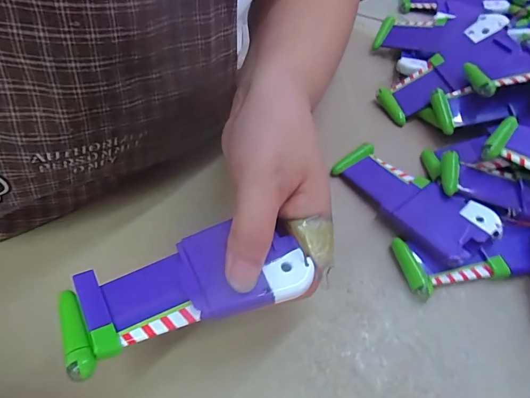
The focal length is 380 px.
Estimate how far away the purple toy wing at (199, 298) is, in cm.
18.9
